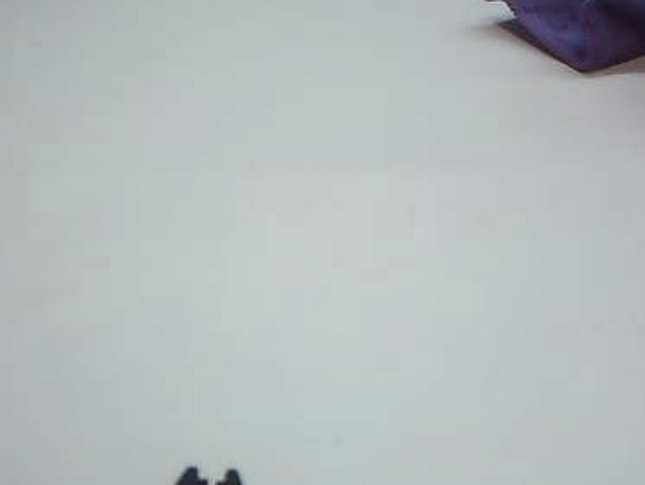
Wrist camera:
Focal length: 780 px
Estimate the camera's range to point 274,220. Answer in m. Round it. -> It's about 0.31 meters away.
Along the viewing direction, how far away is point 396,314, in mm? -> It's roughly 273 millimeters from the lens.
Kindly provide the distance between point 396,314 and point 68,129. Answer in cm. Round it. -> Straight line: 20 centimeters.
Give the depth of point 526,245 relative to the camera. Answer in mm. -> The camera is 294 millimeters from point 526,245.
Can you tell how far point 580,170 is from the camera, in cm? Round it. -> Roughly 32 centimeters from the viewpoint.
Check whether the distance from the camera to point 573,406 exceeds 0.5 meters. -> no
